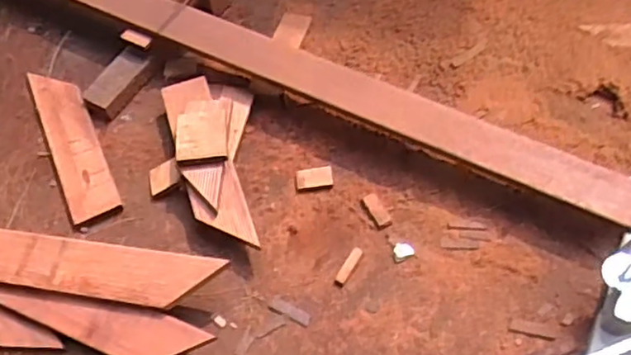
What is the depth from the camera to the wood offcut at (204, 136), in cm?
112.7
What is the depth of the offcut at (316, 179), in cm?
114.9
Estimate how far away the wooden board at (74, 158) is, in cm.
123.0
